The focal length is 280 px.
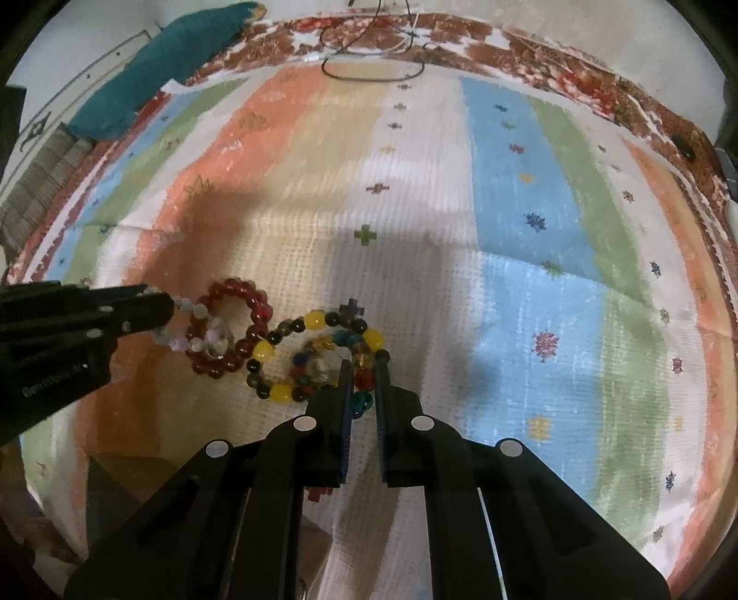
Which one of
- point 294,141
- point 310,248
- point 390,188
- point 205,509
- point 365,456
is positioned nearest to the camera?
point 205,509

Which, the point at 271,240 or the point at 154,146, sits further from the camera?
the point at 154,146

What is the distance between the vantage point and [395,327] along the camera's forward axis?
175 millimetres

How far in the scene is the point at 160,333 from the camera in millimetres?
119

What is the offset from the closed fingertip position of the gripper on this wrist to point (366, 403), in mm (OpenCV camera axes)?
(-2, 20, 23)

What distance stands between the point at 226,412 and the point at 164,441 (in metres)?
0.06

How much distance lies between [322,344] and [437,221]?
122mm

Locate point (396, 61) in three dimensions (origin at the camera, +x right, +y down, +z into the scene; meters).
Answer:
(0.051, -0.428, 0.368)

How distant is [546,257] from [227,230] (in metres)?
0.26

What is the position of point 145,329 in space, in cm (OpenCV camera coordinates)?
(-10.5, 1.3, 10.3)

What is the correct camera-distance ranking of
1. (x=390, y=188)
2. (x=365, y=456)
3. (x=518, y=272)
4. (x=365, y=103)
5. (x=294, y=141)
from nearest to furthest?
(x=365, y=456) → (x=518, y=272) → (x=390, y=188) → (x=294, y=141) → (x=365, y=103)

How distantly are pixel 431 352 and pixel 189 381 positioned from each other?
0.16 m

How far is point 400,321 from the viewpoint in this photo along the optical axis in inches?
6.94

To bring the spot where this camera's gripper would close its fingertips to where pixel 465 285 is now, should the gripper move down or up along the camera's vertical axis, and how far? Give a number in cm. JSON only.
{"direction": "up", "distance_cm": 4.7}

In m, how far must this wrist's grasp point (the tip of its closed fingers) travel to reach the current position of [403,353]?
0.04

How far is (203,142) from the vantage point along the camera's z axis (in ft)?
0.92

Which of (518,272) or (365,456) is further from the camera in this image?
(518,272)

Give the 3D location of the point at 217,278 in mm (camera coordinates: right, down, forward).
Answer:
(-116, -18, 196)

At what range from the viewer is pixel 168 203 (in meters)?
0.23

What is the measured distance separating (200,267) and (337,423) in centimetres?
18.7

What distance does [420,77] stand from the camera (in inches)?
13.05

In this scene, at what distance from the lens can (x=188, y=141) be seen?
290mm

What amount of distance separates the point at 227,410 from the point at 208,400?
0.052 ft

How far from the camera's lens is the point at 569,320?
0.17 meters

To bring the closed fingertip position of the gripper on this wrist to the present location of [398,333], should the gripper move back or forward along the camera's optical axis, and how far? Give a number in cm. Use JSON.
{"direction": "forward", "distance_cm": 4.4}

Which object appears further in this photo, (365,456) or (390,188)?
(390,188)

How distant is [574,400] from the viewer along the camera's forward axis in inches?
5.83
